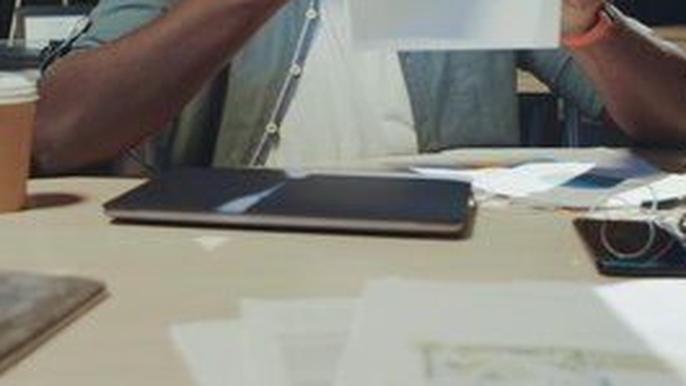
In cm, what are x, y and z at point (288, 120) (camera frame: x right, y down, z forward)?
(-9, -11, 158)

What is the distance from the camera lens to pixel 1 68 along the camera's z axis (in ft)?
7.95

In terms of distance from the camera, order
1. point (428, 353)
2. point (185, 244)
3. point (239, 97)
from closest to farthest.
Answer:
point (428, 353) < point (185, 244) < point (239, 97)

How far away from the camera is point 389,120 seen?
1661 millimetres

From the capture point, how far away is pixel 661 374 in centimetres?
59

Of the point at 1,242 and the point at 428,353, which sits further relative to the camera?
the point at 1,242

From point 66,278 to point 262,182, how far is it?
1.19 feet

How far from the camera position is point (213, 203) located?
0.97 metres

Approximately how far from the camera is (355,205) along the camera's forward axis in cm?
96

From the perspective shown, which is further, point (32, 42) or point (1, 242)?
point (32, 42)

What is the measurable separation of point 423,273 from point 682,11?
3.47 meters

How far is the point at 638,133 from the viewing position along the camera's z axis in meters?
1.49

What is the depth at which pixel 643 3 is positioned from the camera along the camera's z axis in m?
3.99

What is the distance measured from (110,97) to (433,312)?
0.68 m

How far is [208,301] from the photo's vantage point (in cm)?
73

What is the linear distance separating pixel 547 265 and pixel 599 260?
40 mm

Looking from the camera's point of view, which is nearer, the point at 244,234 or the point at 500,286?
the point at 500,286

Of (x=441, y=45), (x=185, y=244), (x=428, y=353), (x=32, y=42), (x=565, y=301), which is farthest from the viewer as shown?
(x=32, y=42)

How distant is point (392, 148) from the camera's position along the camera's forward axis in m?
1.64

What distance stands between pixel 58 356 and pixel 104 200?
45 centimetres

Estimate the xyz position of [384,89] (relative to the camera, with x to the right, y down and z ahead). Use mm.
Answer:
(66, -172, 1674)

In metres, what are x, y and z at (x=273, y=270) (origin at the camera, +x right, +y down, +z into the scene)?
(-0.06, 0.06, 0.80)

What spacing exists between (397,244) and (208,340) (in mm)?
280
